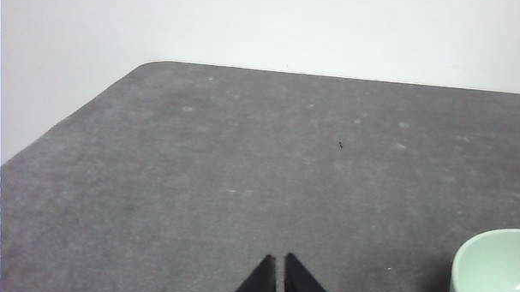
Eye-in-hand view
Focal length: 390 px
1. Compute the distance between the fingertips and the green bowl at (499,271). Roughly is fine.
About 0.21 m
